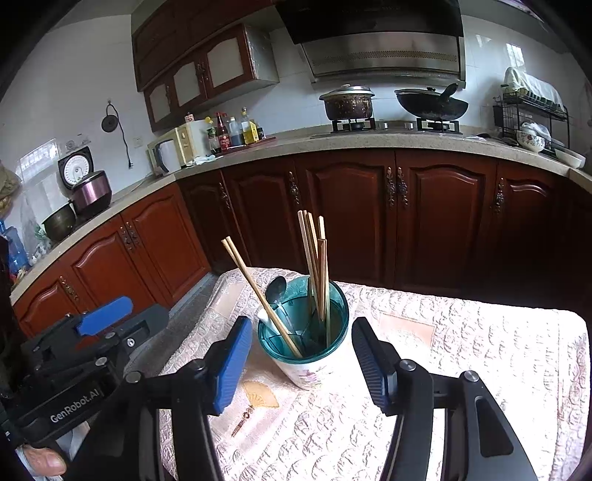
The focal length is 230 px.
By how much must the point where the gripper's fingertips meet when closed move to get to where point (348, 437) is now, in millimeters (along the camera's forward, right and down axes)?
(107, 65, 203)

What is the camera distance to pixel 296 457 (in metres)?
0.222

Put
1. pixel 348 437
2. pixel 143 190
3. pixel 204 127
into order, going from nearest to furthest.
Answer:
1. pixel 348 437
2. pixel 143 190
3. pixel 204 127

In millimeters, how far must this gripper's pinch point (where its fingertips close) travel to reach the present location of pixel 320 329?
201

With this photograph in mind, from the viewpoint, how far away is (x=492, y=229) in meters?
0.653

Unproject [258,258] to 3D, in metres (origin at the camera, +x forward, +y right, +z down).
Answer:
(1.285, -0.236, -0.015)

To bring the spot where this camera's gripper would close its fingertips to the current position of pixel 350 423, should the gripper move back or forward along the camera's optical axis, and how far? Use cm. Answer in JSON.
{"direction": "forward", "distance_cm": 12.4}

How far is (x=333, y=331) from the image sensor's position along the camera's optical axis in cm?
30.7

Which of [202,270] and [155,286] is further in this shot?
[202,270]

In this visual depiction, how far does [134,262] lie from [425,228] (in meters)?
1.402

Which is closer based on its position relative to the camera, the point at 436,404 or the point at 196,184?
the point at 436,404

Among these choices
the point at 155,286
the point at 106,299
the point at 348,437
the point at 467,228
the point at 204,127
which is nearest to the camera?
the point at 348,437

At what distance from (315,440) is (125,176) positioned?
1881 mm

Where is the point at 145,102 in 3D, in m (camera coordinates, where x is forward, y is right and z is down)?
(1.196, -1.262, -1.302)

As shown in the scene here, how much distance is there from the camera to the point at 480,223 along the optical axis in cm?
66.8

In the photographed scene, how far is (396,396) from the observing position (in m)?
0.071

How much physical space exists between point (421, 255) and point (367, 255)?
0.805 feet

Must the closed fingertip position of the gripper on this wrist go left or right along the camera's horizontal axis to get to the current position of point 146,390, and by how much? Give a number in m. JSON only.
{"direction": "left", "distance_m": 0.064}

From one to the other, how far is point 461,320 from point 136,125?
2148 mm

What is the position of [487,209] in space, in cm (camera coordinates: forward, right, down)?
(62.7, 70.4, -19.4)

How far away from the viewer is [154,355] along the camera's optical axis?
1032 mm

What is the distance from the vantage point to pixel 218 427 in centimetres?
26.8

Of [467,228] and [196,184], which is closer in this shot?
[467,228]

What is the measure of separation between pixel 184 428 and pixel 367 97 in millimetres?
1098

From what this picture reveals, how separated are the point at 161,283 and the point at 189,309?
10.49 inches

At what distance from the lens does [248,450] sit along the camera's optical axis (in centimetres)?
23.4

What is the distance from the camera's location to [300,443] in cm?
24.1
